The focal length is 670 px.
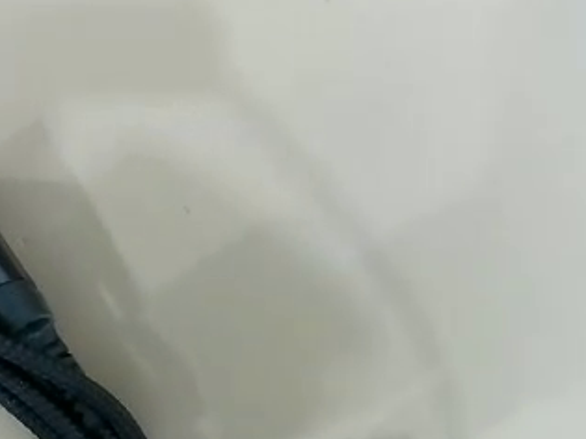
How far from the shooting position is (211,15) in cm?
13.2

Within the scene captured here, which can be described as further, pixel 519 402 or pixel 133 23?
pixel 519 402

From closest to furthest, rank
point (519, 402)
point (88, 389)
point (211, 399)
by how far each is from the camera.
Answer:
point (88, 389), point (211, 399), point (519, 402)

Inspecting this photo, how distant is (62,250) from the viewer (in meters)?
0.13

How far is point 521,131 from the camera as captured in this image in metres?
0.15

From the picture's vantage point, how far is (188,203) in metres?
0.14

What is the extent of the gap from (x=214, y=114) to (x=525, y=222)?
0.08m

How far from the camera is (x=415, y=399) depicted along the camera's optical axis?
6.29 inches

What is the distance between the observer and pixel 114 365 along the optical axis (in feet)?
0.46

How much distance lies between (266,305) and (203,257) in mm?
18

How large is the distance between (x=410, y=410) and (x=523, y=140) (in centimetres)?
7.1

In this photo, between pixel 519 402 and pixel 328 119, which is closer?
pixel 328 119

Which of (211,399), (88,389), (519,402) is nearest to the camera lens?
(88,389)

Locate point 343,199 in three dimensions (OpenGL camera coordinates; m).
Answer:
(0.011, 0.004, -0.146)

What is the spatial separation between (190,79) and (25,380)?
6.9 cm

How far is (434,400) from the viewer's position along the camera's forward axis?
161mm

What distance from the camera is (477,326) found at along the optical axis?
6.33 inches

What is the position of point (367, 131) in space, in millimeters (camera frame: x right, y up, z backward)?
(16, 19, -145)

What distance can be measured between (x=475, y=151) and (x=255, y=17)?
0.06 meters

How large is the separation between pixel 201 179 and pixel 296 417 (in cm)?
6.0

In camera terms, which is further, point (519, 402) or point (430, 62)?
point (519, 402)

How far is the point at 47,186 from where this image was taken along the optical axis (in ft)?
0.42

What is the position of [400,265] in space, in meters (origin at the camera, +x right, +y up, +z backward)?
(0.025, -0.010, -0.152)
